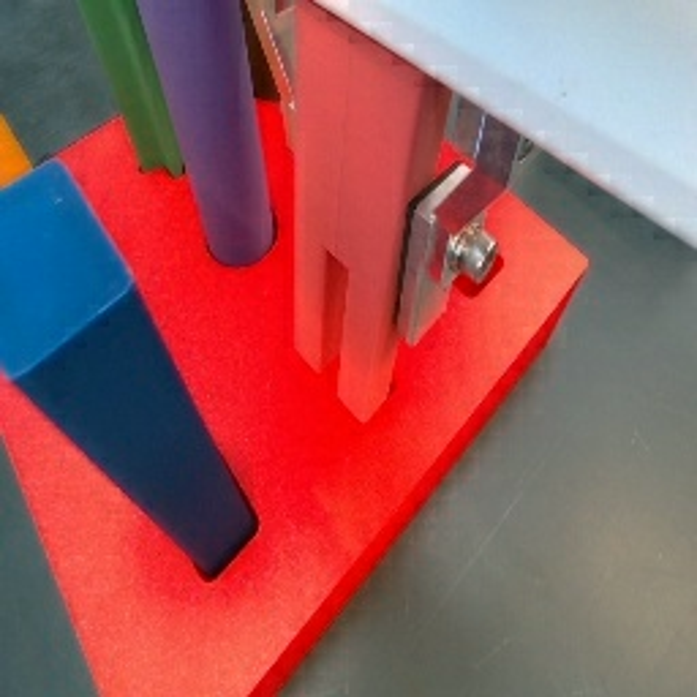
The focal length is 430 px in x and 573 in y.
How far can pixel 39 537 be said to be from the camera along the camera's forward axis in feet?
0.654

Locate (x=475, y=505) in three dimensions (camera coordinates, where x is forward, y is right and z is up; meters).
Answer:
(0.204, 0.065, -0.055)

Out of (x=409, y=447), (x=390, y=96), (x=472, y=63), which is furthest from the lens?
(x=409, y=447)

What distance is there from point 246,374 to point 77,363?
11.2cm

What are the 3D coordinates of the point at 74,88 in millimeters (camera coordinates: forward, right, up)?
(301, -190, 141)

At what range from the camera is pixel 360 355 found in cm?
14.1

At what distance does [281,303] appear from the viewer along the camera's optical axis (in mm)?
196

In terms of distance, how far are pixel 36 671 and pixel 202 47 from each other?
0.197 meters

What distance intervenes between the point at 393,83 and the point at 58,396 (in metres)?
0.075

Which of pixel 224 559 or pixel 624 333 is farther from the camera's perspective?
pixel 624 333

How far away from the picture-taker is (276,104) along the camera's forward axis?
253 millimetres

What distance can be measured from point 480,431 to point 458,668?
0.084 meters

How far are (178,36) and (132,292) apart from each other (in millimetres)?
94

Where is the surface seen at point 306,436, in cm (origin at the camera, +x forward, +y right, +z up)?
(16.9, -1.3, -2.5)

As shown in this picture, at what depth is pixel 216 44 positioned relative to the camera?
0.141 meters

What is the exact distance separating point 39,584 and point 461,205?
0.215 m

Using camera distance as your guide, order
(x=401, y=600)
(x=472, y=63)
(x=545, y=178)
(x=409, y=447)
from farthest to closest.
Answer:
(x=545, y=178)
(x=401, y=600)
(x=409, y=447)
(x=472, y=63)

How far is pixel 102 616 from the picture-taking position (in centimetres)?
14.1

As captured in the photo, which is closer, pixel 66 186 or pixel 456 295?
pixel 66 186

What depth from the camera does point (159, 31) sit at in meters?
0.133

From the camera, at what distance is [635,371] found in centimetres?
23.2

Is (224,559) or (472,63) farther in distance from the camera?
(224,559)

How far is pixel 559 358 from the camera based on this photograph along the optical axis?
23.6 cm
